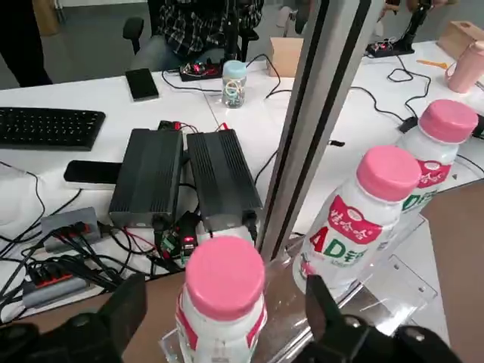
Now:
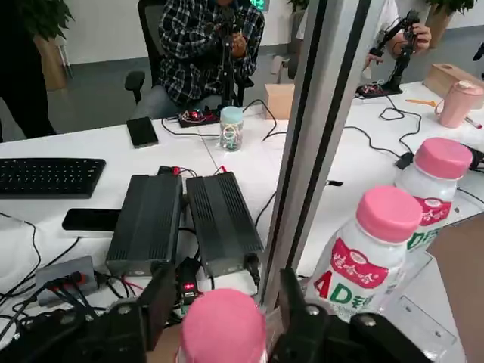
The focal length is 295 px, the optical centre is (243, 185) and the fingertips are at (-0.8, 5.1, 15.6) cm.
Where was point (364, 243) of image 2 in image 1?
[362, 201]
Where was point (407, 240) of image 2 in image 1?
[403, 200]
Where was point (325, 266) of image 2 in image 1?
[322, 222]
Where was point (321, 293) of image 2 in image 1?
[316, 247]
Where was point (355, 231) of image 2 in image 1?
[354, 189]
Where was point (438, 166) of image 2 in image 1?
[442, 129]
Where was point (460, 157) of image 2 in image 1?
[466, 121]
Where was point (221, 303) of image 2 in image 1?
[223, 251]
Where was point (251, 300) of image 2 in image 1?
[252, 248]
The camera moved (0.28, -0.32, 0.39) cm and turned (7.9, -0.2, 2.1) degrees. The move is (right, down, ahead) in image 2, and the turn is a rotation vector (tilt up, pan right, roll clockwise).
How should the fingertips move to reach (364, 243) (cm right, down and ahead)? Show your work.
Match in image 1: (362, 201)
Lens distortion: small
Without the rotation = (362, 201) rotated by (-7.9, 0.2, -2.1) degrees = (366, 238)
Parallax in y = 238 - 243 = -5 px, too small to triangulate
Depth by eye ~ 20.5 cm
Right of the camera = (x - centre x) * depth / focal length = (364 - 243) * 20.5 / 295 = 8.4 cm
Down from the camera = (y - centre y) * depth / focal length = (243 - 185) * 20.5 / 295 = 4.0 cm
Offset = (right, down, depth) - fingertips = (8.4, 4.0, 20.5) - (-0.8, 5.1, 15.6) = (9.2, -1.1, 4.9) cm
Between the fingers? no
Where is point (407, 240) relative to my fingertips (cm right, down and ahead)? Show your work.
Match in image 1: (403, 200)
Lens distortion: small
Without the rotation = (403, 200) rotated by (-7.9, 0.2, -2.1) degrees = (408, 235)
Parallax in y = 235 - 240 = -5 px, too small to triangulate
Depth by eye ~ 19.7 cm
Right of the camera ~ 11.1 cm
Down from the camera ~ 3.7 cm
Offset = (right, down, depth) - fingertips = (11.1, 3.7, 19.7) - (-0.8, 5.1, 15.6) = (11.9, -1.4, 4.1) cm
Between the fingers? no
